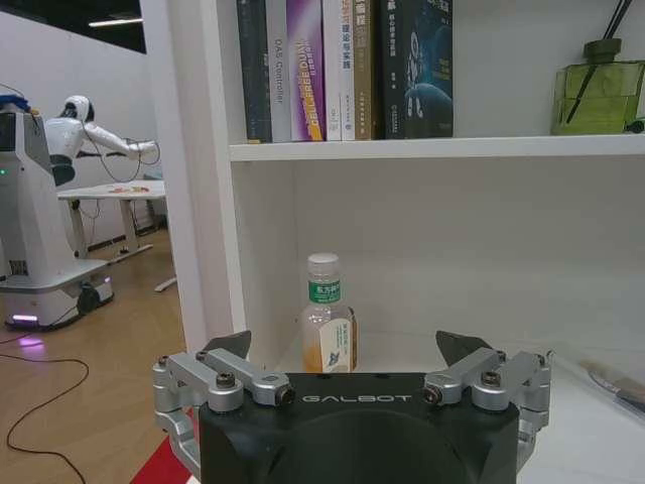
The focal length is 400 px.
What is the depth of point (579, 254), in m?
0.615
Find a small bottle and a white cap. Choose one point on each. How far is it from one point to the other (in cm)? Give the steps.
Small bottle: at (328, 322), depth ~ 49.8 cm
White cap: at (324, 264), depth ~ 49.2 cm
Gap across the image ~ 7.3 cm
Depth gap = 49.8 - 49.2 = 0.6 cm
Total distance = sqrt(gap across the image**2 + depth gap**2) = sqrt(7.3**2 + 0.6**2) = 7.3 cm
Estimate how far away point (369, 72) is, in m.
0.435
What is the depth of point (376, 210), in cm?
67.2
